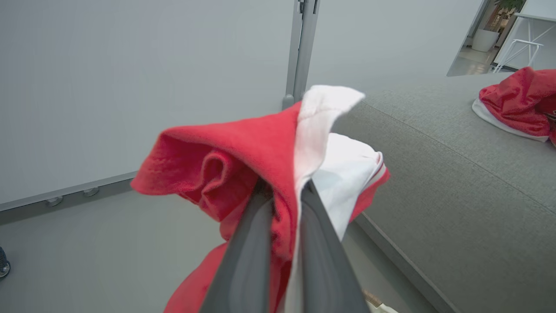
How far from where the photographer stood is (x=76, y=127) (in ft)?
1.451

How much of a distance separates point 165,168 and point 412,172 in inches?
15.43

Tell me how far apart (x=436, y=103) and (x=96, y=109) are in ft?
2.296

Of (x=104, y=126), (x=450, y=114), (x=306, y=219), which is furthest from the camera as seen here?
(x=104, y=126)

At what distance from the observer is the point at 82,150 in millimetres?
473

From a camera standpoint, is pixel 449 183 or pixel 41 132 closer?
pixel 449 183

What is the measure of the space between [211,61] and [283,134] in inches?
19.74

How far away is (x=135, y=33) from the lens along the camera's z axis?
1.348 ft

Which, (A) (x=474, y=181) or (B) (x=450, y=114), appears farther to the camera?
(B) (x=450, y=114)

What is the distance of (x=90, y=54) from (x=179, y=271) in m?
0.470

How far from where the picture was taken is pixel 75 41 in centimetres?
37.0

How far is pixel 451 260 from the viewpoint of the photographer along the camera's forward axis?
323 mm

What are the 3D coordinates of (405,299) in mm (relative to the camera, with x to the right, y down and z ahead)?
(271, 321, 444)

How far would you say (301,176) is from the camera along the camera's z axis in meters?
0.077

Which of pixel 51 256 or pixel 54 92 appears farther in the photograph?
pixel 51 256

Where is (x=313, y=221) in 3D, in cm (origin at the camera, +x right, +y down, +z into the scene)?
(1.1, 2.2, 6.7)

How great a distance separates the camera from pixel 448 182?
32.0 cm

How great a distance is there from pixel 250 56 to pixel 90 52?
0.336 metres

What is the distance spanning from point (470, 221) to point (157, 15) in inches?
25.38

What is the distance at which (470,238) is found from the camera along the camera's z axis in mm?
298

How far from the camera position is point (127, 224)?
523 millimetres

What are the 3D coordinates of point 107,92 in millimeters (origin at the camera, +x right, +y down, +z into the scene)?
(-361, -122, 439)

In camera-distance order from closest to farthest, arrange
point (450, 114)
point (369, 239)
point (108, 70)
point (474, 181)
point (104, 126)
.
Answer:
point (474, 181), point (450, 114), point (108, 70), point (104, 126), point (369, 239)
